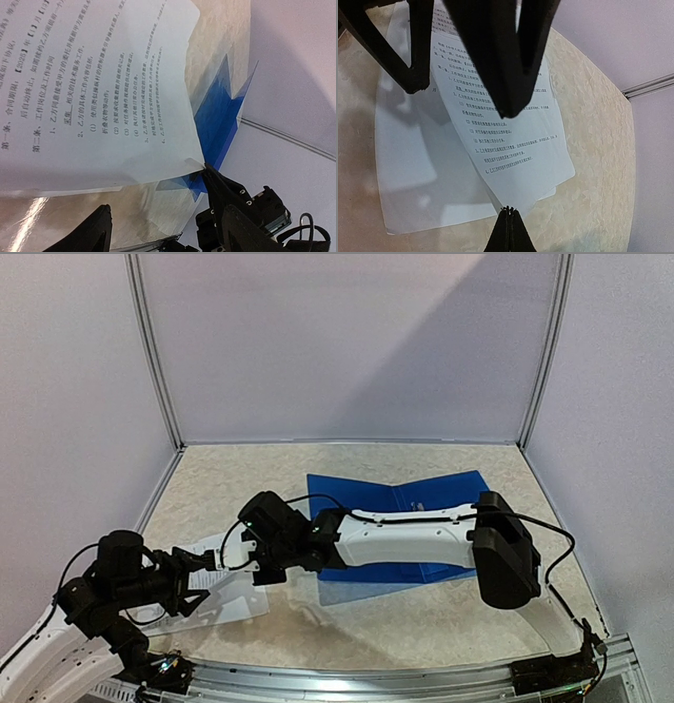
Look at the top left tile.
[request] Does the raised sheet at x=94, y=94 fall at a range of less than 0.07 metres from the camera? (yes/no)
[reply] No.
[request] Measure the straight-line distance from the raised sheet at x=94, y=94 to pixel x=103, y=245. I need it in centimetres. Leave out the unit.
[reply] 10.6
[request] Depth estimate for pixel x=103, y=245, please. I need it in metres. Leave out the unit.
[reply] 0.079
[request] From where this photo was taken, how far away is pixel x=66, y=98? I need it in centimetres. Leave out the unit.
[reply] 11.2
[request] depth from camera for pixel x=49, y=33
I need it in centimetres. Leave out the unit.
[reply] 8.5
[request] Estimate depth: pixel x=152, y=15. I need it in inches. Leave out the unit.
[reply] 5.9
